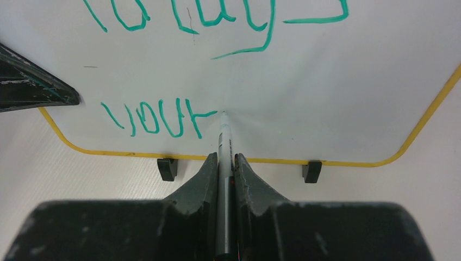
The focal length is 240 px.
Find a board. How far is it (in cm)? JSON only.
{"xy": [325, 72], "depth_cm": 17.5}
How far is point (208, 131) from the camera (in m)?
0.226
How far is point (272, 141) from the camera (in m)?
0.227
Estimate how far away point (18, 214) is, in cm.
26.7
